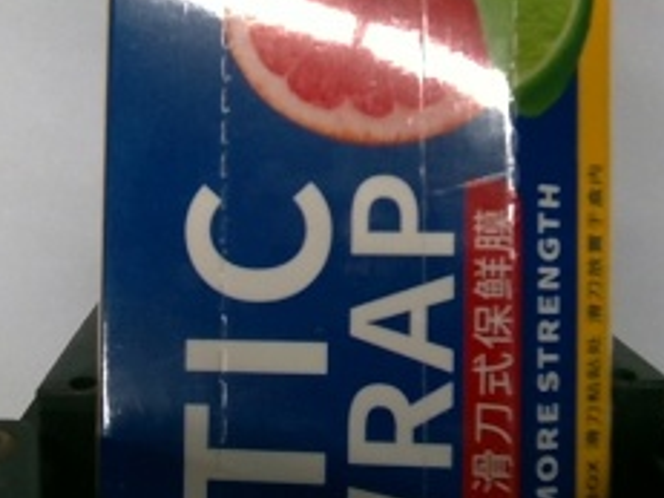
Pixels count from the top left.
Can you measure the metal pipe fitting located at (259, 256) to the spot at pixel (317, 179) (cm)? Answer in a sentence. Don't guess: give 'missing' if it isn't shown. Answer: missing
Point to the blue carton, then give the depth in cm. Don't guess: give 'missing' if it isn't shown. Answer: (340, 292), 5.8 cm
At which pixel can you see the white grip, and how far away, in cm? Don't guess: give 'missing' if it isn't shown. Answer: missing
